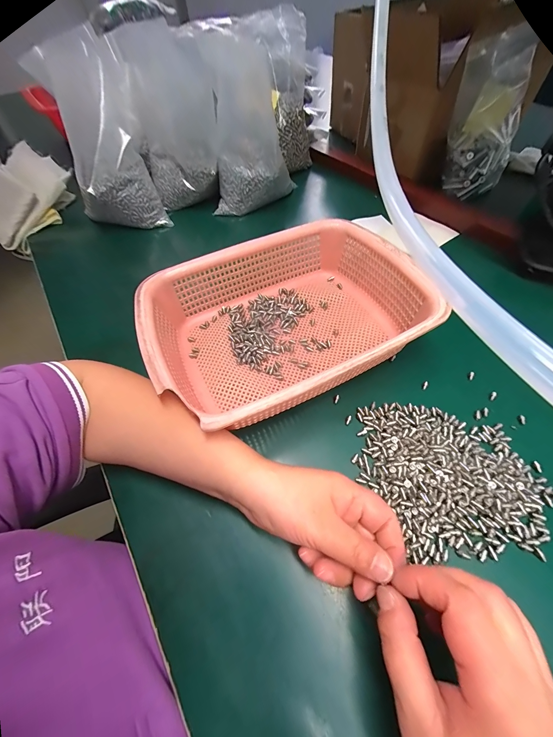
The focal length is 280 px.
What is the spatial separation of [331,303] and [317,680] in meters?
0.363

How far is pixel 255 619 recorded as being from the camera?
0.701 feet

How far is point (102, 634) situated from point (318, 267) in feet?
1.415

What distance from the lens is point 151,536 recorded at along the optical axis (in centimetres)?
23.8

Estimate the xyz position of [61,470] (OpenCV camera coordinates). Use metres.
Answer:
(-0.170, 0.081, 0.220)

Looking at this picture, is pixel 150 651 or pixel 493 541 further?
pixel 493 541

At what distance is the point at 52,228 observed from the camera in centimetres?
57.1

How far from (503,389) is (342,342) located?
0.178 metres

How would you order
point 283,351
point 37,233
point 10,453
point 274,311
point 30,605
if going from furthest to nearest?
point 37,233
point 274,311
point 283,351
point 10,453
point 30,605

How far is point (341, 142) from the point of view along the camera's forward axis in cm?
71.8

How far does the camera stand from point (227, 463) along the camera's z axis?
0.216 metres

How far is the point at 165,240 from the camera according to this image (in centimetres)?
56.1

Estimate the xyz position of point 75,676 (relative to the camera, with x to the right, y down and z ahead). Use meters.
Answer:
(-0.115, 0.177, 0.160)

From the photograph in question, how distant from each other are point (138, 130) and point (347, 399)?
558 millimetres

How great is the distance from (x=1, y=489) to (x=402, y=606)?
0.843 feet

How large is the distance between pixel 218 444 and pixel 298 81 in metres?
0.639

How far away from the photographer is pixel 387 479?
0.841ft

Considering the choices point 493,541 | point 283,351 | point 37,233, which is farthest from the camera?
point 37,233

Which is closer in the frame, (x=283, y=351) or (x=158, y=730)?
(x=158, y=730)

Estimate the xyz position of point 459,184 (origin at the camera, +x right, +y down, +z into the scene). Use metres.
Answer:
(0.327, -0.328, 0.498)

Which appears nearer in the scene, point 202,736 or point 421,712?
point 421,712

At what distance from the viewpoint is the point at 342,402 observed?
30.5 centimetres

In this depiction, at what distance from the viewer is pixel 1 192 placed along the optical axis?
544 millimetres
